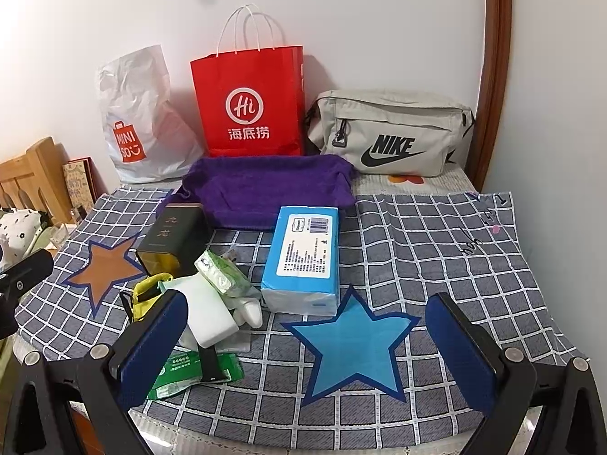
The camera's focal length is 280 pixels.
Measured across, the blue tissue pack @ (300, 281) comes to 8.9 cm.
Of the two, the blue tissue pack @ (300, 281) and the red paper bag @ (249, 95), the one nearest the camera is the blue tissue pack.
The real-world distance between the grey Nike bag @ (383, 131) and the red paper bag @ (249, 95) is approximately 29.3 cm.
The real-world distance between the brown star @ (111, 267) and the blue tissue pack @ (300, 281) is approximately 35.5 cm.
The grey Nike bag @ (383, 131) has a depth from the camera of 55.8 cm.
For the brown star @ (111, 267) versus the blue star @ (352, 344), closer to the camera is the blue star.
